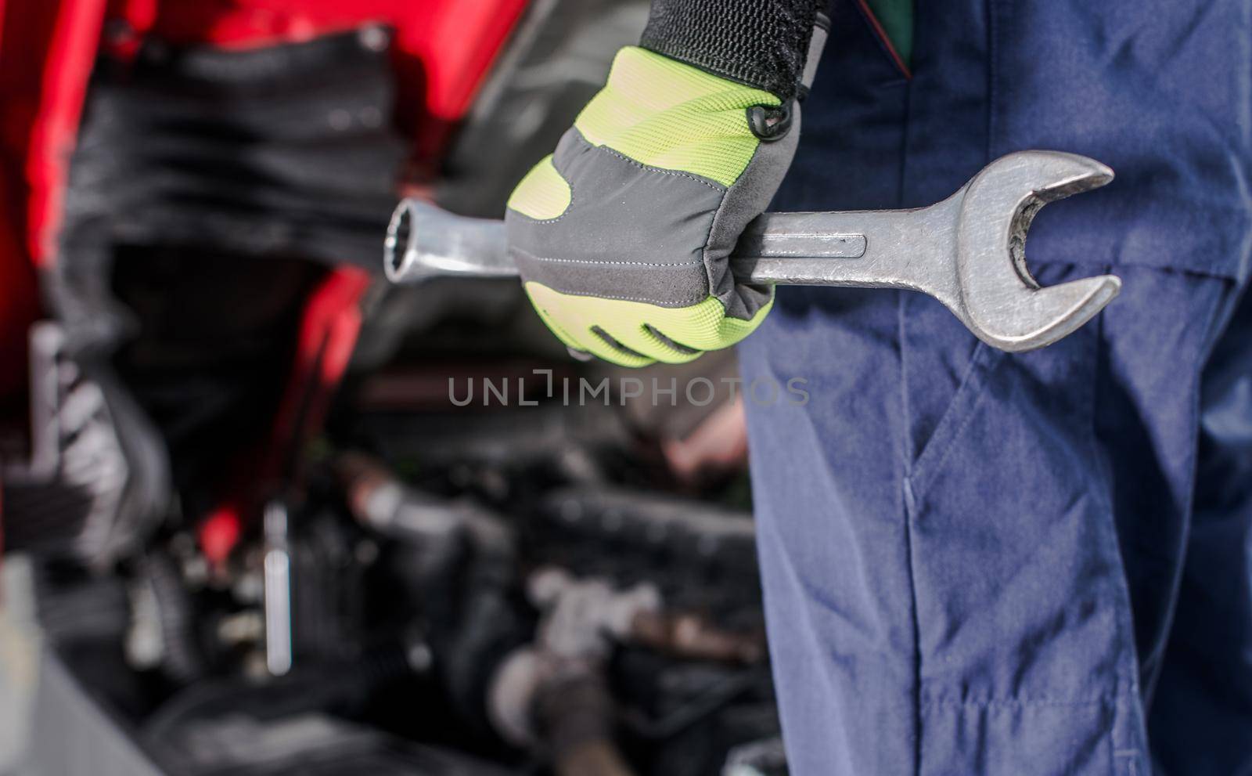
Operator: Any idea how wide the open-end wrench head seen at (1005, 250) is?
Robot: roughly 8.1cm
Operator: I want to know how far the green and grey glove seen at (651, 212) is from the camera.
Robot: roughly 51.4cm
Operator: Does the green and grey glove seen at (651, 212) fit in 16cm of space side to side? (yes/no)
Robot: yes
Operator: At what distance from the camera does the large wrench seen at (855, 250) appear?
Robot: roughly 48.0cm
